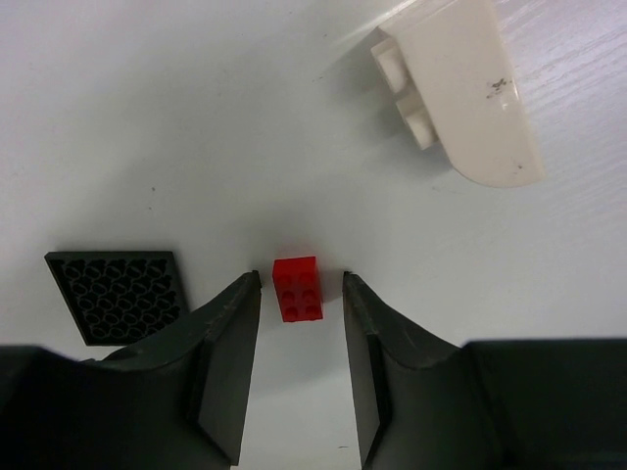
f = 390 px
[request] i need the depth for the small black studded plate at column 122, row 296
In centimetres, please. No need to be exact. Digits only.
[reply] 15
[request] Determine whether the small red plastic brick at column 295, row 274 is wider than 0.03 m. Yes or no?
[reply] no
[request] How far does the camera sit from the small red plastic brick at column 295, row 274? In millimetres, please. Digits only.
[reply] 139
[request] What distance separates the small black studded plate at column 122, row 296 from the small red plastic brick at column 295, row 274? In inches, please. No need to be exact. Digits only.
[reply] 3
